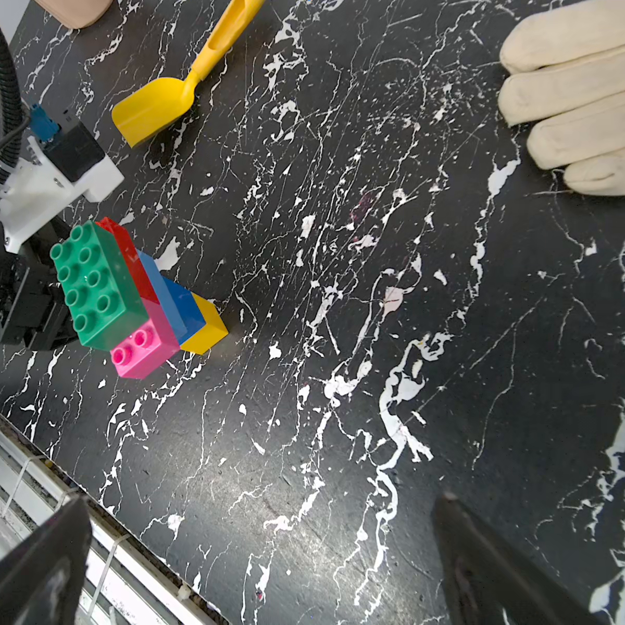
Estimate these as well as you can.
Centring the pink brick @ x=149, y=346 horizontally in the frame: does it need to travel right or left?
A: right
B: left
A: right
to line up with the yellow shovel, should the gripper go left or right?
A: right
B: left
B: left
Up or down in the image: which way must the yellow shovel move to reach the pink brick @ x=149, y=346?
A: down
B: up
A: down
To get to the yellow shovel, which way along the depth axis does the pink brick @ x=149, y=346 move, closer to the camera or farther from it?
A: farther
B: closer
A: farther
